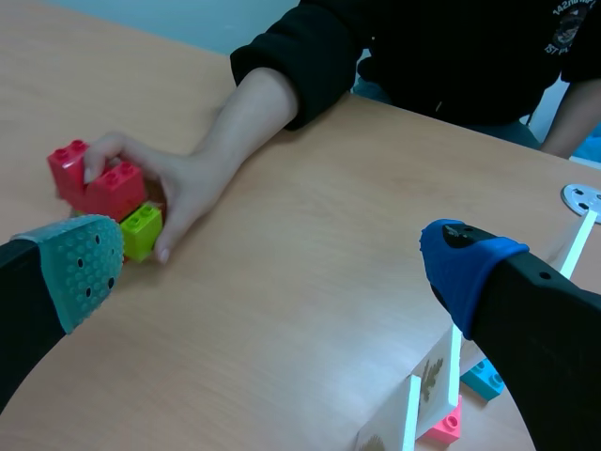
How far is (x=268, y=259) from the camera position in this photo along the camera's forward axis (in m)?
0.38

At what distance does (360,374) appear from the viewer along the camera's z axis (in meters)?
0.31

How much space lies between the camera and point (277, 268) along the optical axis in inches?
14.64

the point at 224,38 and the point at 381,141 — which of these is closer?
the point at 381,141

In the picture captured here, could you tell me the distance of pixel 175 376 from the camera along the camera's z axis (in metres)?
0.29

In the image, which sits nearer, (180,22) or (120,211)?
(120,211)

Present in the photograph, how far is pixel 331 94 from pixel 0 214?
1.389 feet

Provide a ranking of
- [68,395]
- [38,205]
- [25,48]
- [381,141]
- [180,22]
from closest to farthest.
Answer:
[68,395], [38,205], [381,141], [25,48], [180,22]

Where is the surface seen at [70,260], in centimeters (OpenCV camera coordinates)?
(-5.9, 0.9, 9.0)

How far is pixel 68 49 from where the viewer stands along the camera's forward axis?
0.63 m

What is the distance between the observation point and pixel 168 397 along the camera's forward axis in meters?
0.28

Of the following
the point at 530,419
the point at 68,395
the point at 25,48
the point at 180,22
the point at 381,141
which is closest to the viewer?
the point at 530,419

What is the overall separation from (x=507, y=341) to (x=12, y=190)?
499mm

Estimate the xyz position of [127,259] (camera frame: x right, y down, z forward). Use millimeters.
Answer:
(-176, 35, 359)

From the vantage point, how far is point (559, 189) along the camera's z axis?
0.50 metres

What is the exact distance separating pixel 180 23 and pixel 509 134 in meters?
0.92

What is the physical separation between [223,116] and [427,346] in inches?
12.91

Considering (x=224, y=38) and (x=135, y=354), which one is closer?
(x=135, y=354)

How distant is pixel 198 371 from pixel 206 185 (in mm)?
172

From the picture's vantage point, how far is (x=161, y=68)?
2.017 ft

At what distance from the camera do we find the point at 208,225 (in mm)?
400

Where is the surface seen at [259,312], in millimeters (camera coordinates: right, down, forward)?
(-43, 82, 339)

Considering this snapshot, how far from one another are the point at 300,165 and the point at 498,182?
26.9 cm
